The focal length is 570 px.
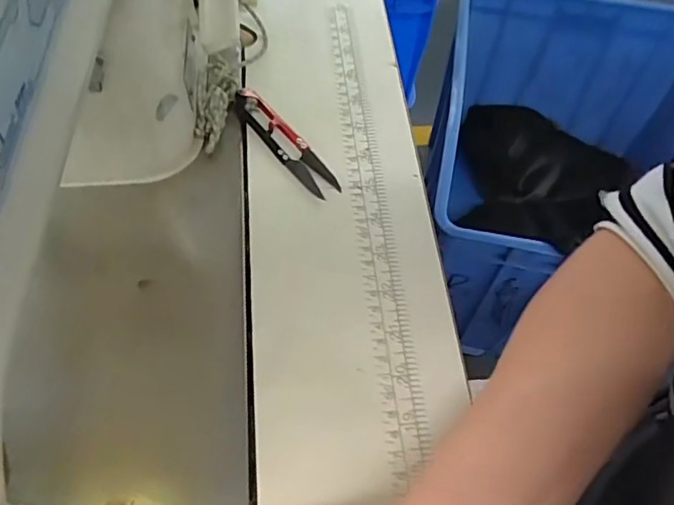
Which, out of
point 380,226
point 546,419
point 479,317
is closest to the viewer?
point 546,419

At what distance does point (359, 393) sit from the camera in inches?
12.01

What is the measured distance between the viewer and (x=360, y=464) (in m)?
0.286

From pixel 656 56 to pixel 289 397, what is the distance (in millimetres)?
1234

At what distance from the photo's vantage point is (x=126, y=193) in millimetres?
379

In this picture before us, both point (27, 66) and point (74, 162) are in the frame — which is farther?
point (74, 162)

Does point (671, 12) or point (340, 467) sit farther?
point (671, 12)

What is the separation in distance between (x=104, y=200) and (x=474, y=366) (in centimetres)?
87.7

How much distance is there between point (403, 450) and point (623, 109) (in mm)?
1195

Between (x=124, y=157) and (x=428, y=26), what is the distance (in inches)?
19.03

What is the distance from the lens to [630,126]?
129.3 centimetres

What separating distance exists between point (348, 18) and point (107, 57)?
0.252 m

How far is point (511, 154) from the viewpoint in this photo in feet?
4.345

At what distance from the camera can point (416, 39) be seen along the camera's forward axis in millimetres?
734

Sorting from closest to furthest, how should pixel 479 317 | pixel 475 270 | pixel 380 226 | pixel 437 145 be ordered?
pixel 380 226 < pixel 475 270 < pixel 479 317 < pixel 437 145

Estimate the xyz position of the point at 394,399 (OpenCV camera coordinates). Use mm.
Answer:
(31, 78, 304)

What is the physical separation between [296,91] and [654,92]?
107.1 centimetres

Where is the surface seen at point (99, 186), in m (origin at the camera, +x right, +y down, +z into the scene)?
(-0.155, -0.043, 0.374)

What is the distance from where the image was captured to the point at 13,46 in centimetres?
15.4

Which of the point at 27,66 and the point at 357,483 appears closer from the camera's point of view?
the point at 27,66

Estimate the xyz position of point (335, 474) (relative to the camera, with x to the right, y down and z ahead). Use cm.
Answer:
(-0.1, 11.0, 28.3)

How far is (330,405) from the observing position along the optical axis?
0.302 metres

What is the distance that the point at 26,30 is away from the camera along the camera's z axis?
0.529ft
